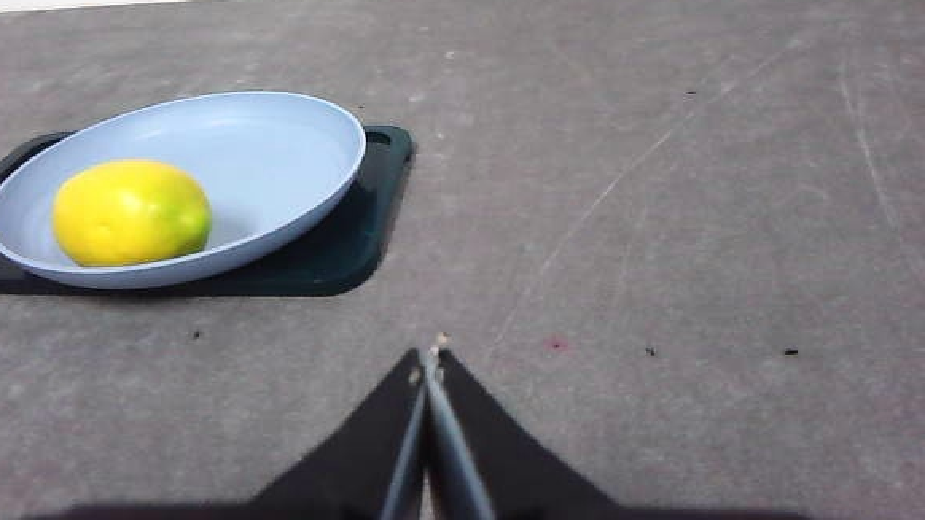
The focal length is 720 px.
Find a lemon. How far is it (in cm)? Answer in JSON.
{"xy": [123, 210], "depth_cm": 31.1}
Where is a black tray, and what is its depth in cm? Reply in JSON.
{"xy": [328, 261], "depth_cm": 35.3}
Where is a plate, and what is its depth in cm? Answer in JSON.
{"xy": [276, 158], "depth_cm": 43.3}
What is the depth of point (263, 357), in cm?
30.8
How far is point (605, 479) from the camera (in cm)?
24.2
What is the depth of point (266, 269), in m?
0.351
